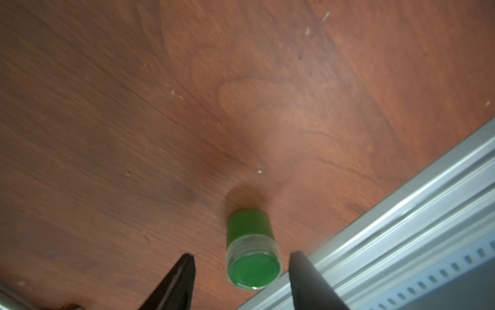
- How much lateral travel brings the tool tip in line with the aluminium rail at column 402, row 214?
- 0.127 meters right.
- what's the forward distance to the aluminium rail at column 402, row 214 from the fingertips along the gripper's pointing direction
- 0.043 meters.
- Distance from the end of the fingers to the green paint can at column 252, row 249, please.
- 0.007 meters.
